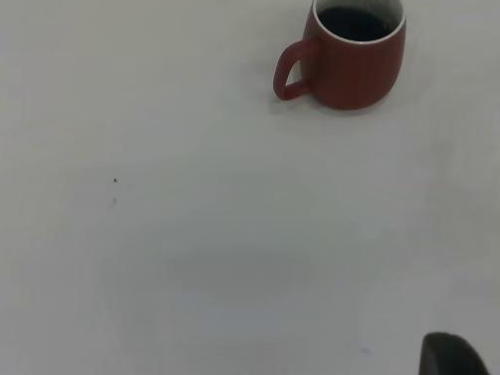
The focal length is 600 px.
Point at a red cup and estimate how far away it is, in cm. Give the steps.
Location: (353, 59)
Endpoints: (283, 52), (403, 52)
Span in the image = 403 - 283 = 120 px
Physical span ~ 10.8 cm
Distance = focal length * physical span / span in the image = 600 * 10.8 / 120 = 54.0 cm
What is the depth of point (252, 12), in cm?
63.7
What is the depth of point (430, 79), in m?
0.597
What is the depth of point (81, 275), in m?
0.508
